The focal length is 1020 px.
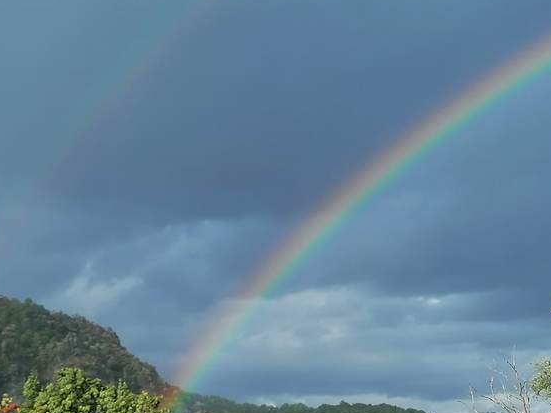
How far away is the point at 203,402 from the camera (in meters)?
61.8

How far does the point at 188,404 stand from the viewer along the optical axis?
60122 mm

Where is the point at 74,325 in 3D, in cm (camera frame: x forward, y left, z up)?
(6014, 1208, -712)

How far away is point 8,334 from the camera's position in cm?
5765

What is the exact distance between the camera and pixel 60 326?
59.5 meters

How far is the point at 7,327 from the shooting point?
5832 centimetres

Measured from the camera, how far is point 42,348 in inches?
2249

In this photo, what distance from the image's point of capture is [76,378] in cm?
3249

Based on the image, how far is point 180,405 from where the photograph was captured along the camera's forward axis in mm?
43635

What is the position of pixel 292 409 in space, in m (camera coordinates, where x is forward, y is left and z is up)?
(59.03, -1.00, -11.86)

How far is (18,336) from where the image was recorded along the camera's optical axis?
5745 centimetres
